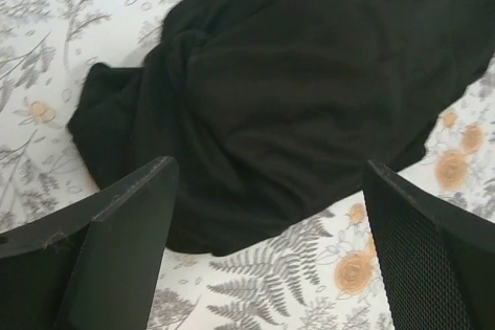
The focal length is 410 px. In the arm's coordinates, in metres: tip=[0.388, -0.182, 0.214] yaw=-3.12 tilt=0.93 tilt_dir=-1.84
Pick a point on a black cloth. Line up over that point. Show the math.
Black cloth: at (316, 62)
Where the gripper would land: (194, 142)
Offset right in the picture ~ 0.084 m
Offset up in the picture ~ 0.058 m
Picture right, in the arm's axes = (cos(yaw), sin(yaw)) = (cos(-3.12), sin(-3.12)) = (-1.000, -0.022)
Picture up, in the arm's axes = (-sin(yaw), cos(yaw)) = (0.022, -1.000)
Move = offset right * picture right + offset up * picture up = 0.084 * (-1.000, -0.022) + 0.058 * (0.022, -1.000) = (-0.083, -0.060) m
New position = tip + move = (0.388, -0.182) + (-0.083, -0.060) = (0.305, -0.242) m
Distance to move = sqrt((-0.083)**2 + (-0.060)**2) = 0.102 m
Already lined up (within 0.02 m)? 0.102 >= 0.02, so no
